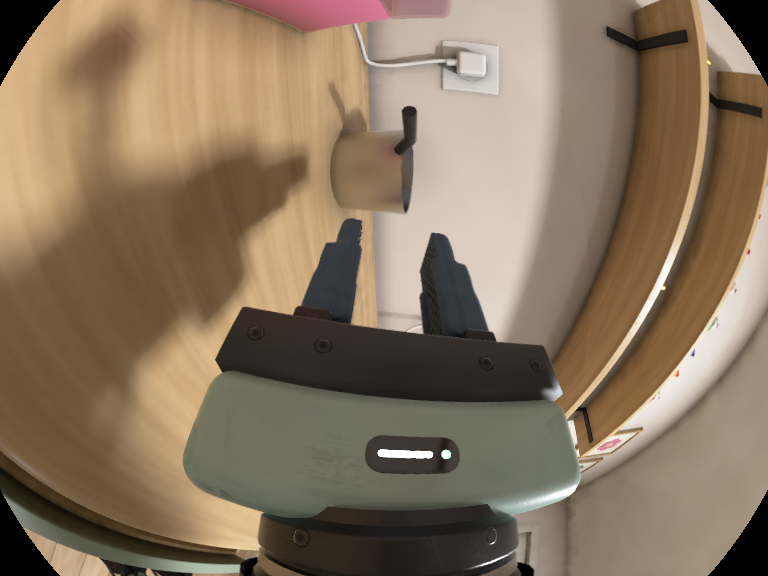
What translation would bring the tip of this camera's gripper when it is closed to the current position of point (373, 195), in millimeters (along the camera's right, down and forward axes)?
(-16, -70, 105)

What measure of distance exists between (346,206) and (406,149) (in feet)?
0.328

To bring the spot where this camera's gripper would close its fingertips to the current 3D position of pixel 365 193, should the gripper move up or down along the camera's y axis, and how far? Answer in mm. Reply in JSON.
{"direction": "up", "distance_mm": 73}

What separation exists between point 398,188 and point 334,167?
7.1 cm

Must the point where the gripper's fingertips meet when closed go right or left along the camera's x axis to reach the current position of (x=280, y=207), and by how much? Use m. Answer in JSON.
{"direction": "left", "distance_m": 0.082}

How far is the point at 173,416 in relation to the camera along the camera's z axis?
3.63 inches

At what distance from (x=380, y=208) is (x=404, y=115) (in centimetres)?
11.9

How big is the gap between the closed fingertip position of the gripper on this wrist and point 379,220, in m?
0.310

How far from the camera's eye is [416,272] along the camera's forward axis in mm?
491

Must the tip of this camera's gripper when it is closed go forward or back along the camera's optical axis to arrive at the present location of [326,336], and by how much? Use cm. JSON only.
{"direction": "back", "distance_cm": 8.8}

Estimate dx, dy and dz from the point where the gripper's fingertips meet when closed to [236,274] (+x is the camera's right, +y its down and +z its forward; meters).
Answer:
(-0.095, 0.016, -0.009)

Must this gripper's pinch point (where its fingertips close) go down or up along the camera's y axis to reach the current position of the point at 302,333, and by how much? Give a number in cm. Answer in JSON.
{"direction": "down", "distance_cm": 3.6}

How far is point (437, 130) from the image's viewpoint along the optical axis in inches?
13.30

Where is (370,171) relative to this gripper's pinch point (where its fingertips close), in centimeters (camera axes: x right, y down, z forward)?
(-1.8, -9.0, 8.8)

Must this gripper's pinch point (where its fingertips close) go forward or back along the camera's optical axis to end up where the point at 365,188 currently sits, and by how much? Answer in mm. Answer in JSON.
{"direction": "forward", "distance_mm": 100}

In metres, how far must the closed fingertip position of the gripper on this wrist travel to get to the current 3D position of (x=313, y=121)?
0.149

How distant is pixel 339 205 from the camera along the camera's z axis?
28.6 cm

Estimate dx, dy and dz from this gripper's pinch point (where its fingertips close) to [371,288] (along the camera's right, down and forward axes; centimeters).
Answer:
(-2.9, 2.5, 33.9)

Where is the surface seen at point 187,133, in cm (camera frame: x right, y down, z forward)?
(-9.4, -7.4, 8.4)

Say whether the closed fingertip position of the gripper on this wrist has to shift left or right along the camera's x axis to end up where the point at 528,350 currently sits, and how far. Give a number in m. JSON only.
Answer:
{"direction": "right", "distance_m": 0.040}
